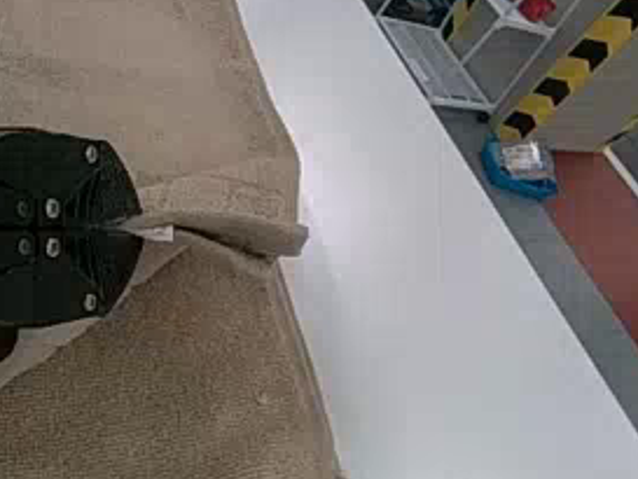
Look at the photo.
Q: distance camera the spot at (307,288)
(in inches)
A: ~11.9in
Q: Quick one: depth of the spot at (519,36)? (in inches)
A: ~83.5in
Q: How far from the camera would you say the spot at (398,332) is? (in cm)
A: ~30.9cm
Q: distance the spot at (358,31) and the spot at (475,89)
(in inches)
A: ~76.7in
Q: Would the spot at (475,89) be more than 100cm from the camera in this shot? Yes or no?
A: Yes
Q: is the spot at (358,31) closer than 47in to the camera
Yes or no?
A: Yes
